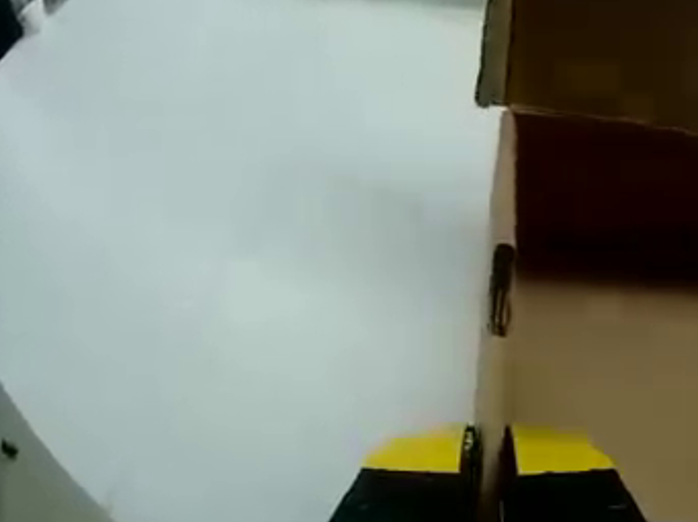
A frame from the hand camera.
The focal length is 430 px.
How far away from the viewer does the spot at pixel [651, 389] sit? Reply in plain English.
I'd estimate 15.3 cm.
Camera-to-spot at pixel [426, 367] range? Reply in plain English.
I'd say 19.0 cm.
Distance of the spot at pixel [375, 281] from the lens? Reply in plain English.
Roughly 21.9 cm from the viewpoint.
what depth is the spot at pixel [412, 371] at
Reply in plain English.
The spot at pixel [412, 371] sits about 19.1 cm away.
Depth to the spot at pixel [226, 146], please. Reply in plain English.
Its depth is about 30.5 cm.
